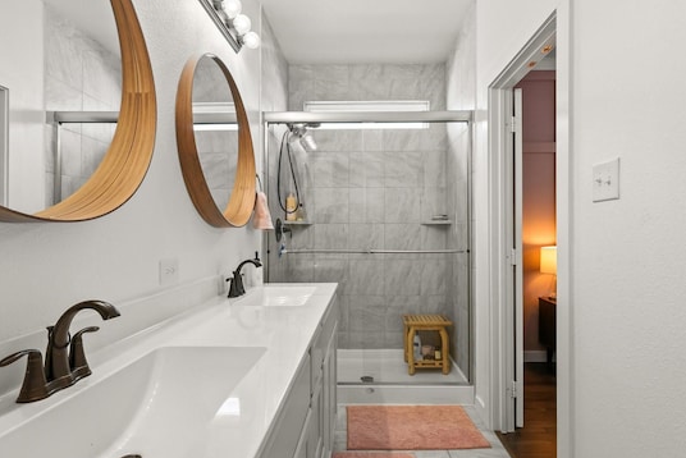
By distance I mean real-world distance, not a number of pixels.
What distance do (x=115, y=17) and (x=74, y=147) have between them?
42 centimetres

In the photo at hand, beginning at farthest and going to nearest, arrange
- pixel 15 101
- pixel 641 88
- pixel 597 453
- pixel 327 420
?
pixel 327 420
pixel 597 453
pixel 641 88
pixel 15 101

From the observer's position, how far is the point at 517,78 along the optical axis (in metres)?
2.31

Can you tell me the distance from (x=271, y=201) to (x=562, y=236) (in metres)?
2.00

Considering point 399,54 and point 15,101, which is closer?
point 15,101

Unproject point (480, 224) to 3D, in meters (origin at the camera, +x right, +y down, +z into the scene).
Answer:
(0.85, -0.03, 2.69)

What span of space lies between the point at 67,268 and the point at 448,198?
2452 mm

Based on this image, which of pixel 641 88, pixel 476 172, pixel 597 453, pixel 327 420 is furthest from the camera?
pixel 476 172

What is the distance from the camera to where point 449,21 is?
3138 mm

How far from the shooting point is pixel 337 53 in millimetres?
3748

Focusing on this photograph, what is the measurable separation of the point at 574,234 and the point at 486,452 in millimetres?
1390

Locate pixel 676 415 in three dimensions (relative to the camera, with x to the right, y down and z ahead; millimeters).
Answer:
(770, 430, 997)

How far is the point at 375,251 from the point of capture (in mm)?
3144

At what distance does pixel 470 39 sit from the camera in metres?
2.93

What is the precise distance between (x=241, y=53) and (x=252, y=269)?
1.20 m

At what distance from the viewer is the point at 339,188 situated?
3162mm

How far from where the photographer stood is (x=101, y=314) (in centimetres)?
91

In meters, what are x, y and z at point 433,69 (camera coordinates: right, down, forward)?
(0.81, -1.43, 3.95)

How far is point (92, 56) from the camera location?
1135 mm

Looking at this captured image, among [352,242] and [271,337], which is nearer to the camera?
[271,337]

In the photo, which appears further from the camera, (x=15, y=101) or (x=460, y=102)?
(x=460, y=102)

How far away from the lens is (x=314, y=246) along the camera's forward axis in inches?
125

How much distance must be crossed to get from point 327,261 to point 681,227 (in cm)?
237
